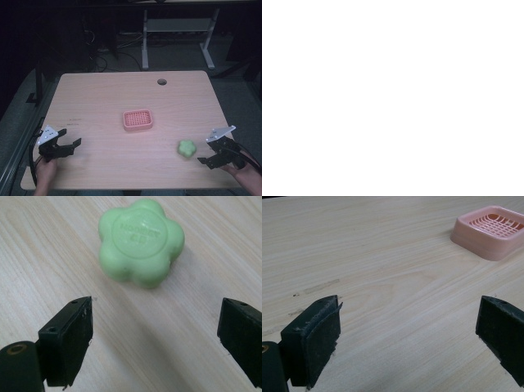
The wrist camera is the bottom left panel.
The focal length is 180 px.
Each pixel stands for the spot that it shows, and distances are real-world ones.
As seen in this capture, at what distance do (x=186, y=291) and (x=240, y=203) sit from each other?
0.103 m

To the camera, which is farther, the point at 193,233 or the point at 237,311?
the point at 193,233

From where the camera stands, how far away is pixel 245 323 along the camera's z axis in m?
0.074

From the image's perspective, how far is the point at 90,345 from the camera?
143mm

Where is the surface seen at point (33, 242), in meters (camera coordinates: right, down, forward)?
(-0.084, -0.045, 0.160)

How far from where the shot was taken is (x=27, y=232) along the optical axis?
161 millimetres

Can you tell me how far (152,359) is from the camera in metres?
0.142

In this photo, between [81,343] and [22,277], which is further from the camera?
[22,277]

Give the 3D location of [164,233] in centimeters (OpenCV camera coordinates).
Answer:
(2.3, -4.2, 12.4)

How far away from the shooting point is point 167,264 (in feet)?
0.406

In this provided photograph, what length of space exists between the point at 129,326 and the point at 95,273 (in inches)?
2.06

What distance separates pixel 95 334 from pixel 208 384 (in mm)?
97

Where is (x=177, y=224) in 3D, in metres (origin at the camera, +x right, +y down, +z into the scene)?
(0.034, -0.050, 0.129)

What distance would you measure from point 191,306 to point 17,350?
0.410ft

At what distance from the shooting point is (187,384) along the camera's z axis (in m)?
0.138

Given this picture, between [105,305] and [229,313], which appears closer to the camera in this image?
[229,313]

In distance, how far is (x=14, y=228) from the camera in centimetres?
16.2

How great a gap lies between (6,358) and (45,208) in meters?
0.150

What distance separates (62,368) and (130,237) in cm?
9.0

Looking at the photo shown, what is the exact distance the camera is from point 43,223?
16.3 centimetres

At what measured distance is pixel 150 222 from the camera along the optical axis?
12.5 cm
